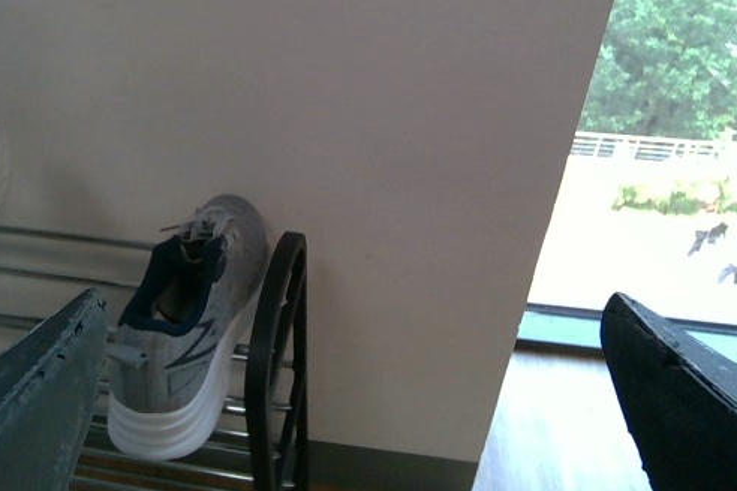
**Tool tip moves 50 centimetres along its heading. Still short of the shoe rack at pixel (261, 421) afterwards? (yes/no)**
no

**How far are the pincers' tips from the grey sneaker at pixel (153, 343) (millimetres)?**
It measures 303 millimetres.

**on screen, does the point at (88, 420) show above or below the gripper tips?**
In the photo, the point at (88, 420) is below the gripper tips.

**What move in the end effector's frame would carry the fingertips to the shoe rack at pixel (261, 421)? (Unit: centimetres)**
Shift 4.4 centimetres left, 33.3 centimetres down and 23.2 centimetres forward.

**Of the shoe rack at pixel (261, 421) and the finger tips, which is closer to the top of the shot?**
The finger tips are closer to the top edge than the shoe rack at pixel (261, 421).

